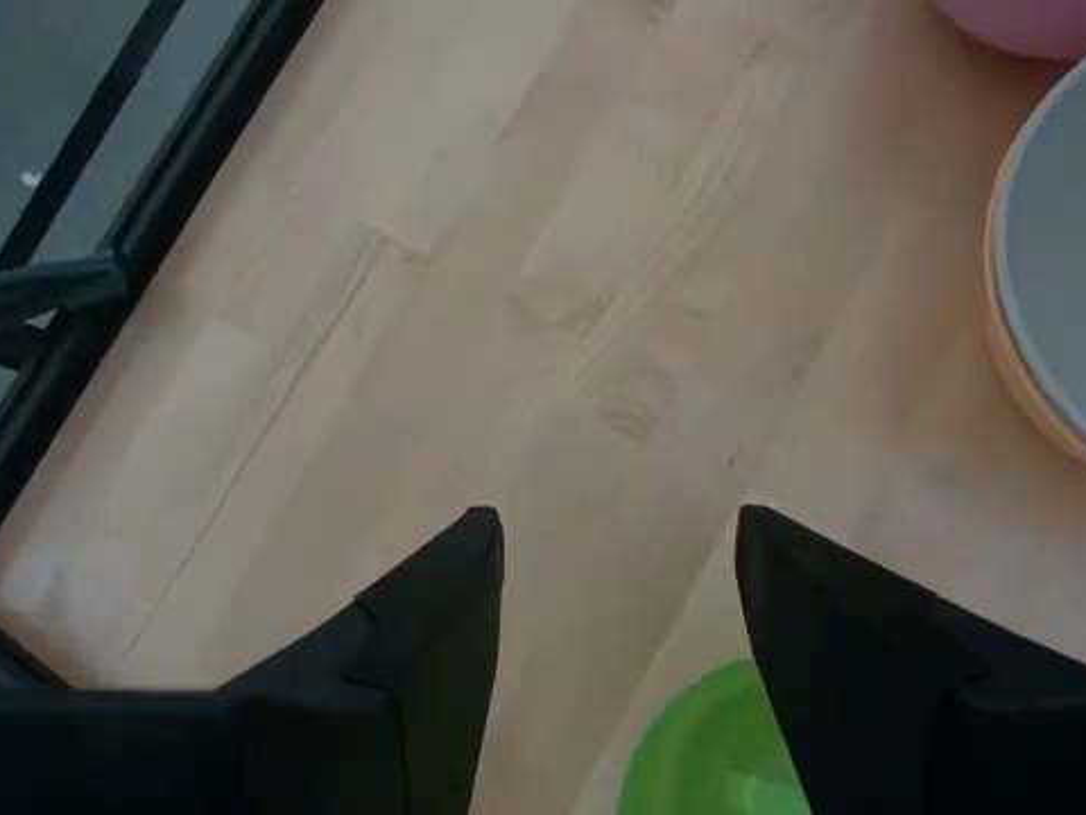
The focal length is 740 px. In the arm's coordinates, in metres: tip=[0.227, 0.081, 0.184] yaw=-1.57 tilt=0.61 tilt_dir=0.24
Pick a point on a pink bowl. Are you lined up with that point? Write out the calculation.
Pink bowl: at (1057, 35)
Going straight down, the gripper lands at: (671, 578)
Error right in the picture ≈ 0.147 m
Error up in the picture ≈ 0.186 m
Picture right, in the arm's axes = (cos(yaw), sin(yaw)) = (cos(-1.57), sin(-1.57)) = (0.001, -1.000)
Picture up, in the arm's axes = (-sin(yaw), cos(yaw)) = (1.000, 0.001)
Move = error right × picture right + error up × picture up = 0.147 × (0.001, -1.000) + 0.186 × (1.000, 0.001) = (0.186, -0.147) m
Goal = tip + move = (0.227, 0.081) + (0.186, -0.147) = (0.413, -0.066) m
Length of the move = √(0.186² + (-0.147)²) = 0.237 m
Lined up (within 0.02 m)? 0.237 ≥ 0.02, so no
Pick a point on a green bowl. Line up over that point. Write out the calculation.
Green bowl: at (709, 768)
Going straight down, the gripper lands at: (671, 578)
Error right in the picture ≈ 0.012 m
Error up in the picture ≈ -0.072 m
Picture right, in the arm's axes = (cos(yaw), sin(yaw)) = (cos(-1.57), sin(-1.57)) = (0.001, -1.000)
Picture up, in the arm's axes = (-sin(yaw), cos(yaw)) = (1.000, 0.001)
Move = error right × picture right + error up × picture up = 0.012 × (0.001, -1.000) + (-0.072) × (1.000, 0.001) = (-0.072, -0.012) m
Goal = tip + move = (0.227, 0.081) + (-0.072, -0.012) = (0.155, 0.069) m
Length of the move = √((-0.072)² + (-0.012)²) = 0.073 m
Lined up to begin with (within 0.02 m)? 0.073 ≥ 0.02, so no
